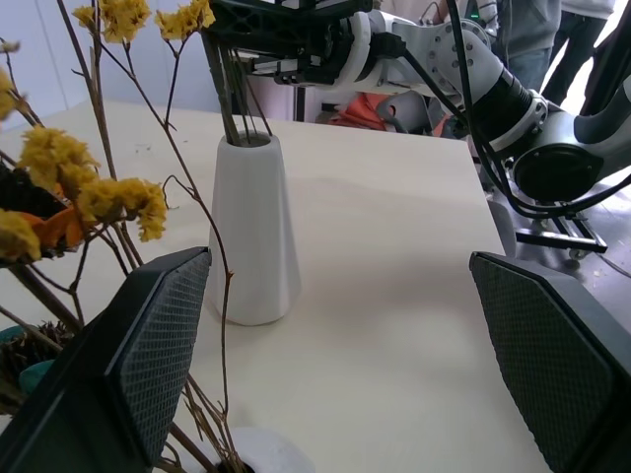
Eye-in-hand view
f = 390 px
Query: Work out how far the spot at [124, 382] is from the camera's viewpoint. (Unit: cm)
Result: Maybe 5.9 cm.
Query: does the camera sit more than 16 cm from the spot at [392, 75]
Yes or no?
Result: Yes.
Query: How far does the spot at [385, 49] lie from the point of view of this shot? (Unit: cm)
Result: I'd estimate 28.6 cm.
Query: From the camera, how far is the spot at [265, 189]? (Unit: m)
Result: Around 0.283 m.
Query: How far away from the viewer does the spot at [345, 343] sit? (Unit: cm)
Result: Depth: 33.4 cm.
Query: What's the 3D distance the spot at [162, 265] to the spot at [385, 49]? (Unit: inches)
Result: They're about 10.4 in apart.
